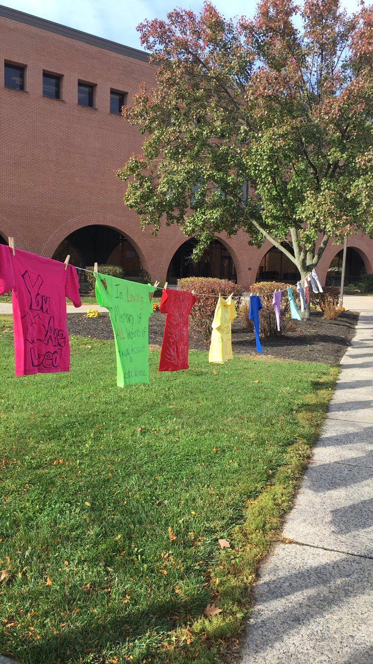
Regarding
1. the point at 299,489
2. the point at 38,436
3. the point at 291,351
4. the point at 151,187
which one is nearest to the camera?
the point at 299,489

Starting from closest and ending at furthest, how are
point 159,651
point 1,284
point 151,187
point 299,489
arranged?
point 159,651, point 1,284, point 299,489, point 151,187

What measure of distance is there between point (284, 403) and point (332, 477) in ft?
7.13

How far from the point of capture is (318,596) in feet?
9.16

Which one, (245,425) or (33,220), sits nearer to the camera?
(245,425)

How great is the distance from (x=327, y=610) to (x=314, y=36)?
1283cm

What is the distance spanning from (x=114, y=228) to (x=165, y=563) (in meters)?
23.6

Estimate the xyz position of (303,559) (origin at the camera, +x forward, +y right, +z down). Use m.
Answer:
(3.14, 0.76, 1.47)

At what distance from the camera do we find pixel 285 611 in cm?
265

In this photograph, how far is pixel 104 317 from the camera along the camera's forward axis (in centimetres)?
1395

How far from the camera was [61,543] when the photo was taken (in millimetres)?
3172

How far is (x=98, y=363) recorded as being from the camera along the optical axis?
8625 mm

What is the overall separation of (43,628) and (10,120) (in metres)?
22.8

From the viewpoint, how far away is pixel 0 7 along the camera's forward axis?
20.3 m

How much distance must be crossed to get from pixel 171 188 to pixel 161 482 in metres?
10.9

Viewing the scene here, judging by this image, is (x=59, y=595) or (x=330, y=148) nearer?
(x=59, y=595)

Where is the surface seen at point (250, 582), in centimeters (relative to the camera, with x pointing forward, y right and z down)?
(289, 38, 149)

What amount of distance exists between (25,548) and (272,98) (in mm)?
11252

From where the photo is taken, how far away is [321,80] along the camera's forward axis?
12.3 m

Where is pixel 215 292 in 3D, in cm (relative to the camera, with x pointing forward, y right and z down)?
(1190, 72, -95)

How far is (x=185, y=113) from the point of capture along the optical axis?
13297mm

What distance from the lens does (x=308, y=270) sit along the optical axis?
16031mm

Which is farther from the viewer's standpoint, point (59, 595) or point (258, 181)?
point (258, 181)
